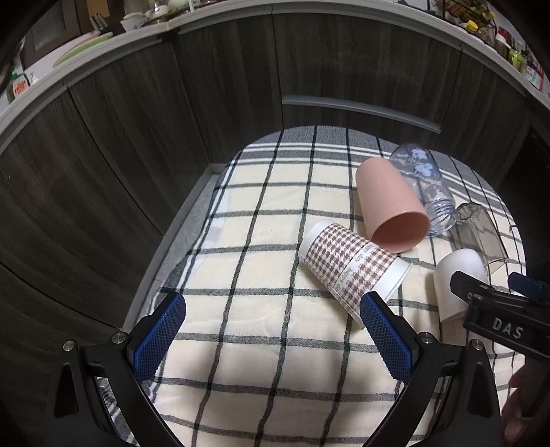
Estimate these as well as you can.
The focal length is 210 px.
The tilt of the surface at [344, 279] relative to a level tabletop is 51 degrees.
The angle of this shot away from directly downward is 37 degrees.
